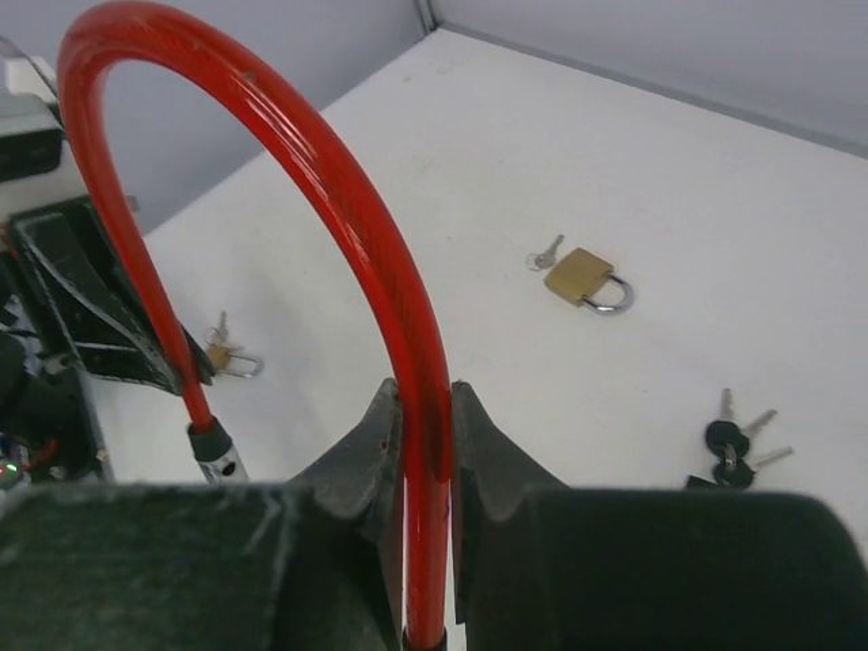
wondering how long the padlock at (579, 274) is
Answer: It's 0.073 m long.
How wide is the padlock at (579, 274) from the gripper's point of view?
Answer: Just about 0.045 m.
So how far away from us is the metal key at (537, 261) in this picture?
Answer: 0.502 m from the camera.
